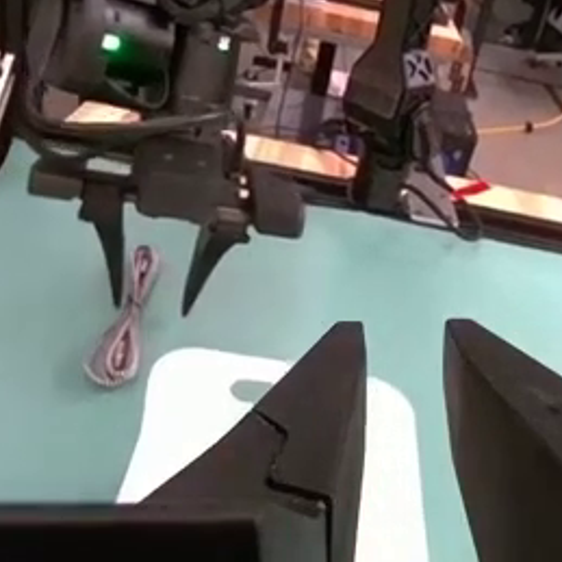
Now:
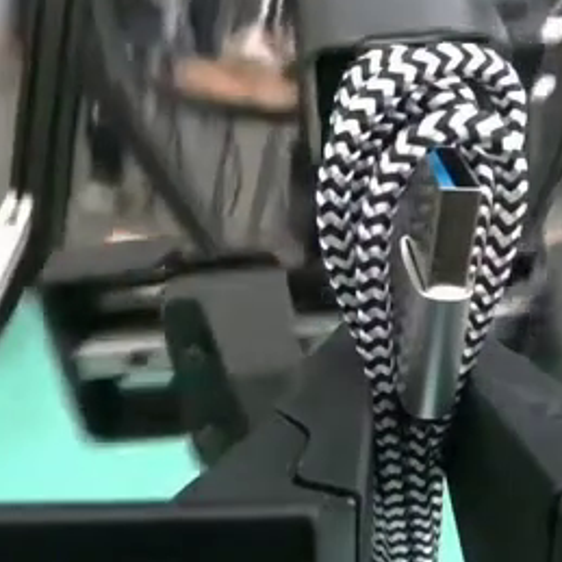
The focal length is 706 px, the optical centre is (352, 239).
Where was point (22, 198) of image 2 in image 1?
[4, 56]
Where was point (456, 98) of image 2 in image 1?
moved
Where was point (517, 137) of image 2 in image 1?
moved
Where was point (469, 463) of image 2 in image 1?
on the gripper
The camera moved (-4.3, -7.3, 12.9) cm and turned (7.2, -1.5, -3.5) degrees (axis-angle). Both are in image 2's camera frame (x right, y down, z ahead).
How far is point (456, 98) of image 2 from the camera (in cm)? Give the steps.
In image 1: it moved, so can't triangulate
Depth ≈ 8.0 cm
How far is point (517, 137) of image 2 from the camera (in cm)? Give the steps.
In image 1: it moved, so can't triangulate
Depth ≈ 8.0 cm
